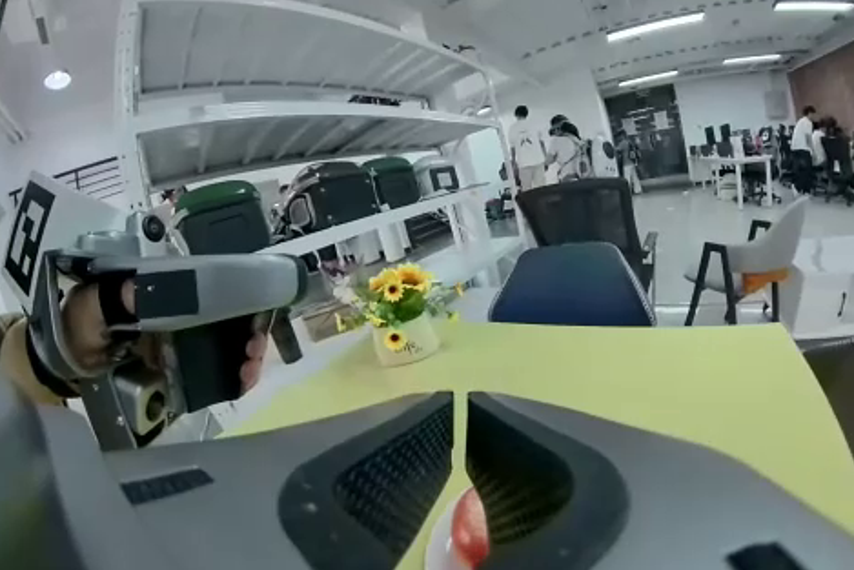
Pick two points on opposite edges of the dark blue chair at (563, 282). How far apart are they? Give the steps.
Actual span ≈ 37.0 cm
Edges: (506, 281), (640, 285)
Apparent span = √((640 − 506)² + (285 − 281)²) = 134 px
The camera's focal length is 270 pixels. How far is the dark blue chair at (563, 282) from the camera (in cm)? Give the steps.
Depth = focal length × actual span / apparent span = 270 × 37.0 / 134 = 74.6 cm
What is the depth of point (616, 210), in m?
0.95
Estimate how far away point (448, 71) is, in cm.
168.4
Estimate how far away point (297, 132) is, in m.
0.93
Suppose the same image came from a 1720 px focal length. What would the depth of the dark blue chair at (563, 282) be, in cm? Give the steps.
Depth = focal length × actual span / apparent span = 1720 × 37.0 / 134 = 474.9 cm
